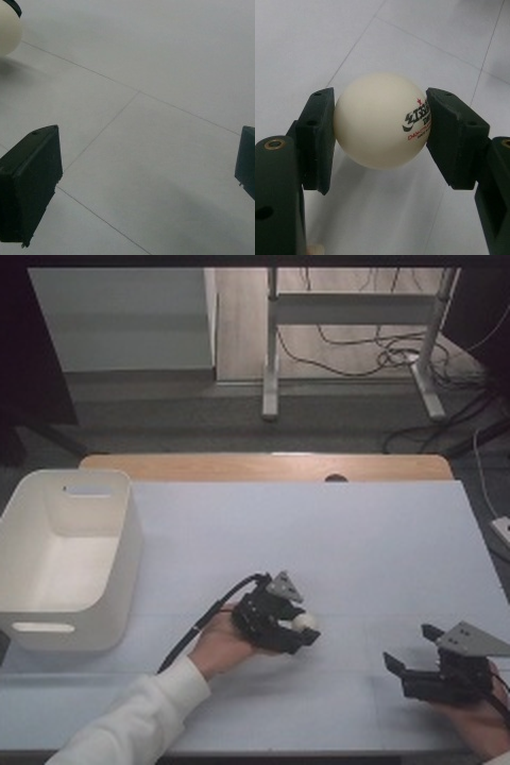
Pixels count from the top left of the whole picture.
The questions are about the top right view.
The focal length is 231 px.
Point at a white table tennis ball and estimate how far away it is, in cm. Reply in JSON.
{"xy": [382, 121], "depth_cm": 7.1}
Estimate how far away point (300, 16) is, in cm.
16.8
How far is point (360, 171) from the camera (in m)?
0.13
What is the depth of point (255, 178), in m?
0.06
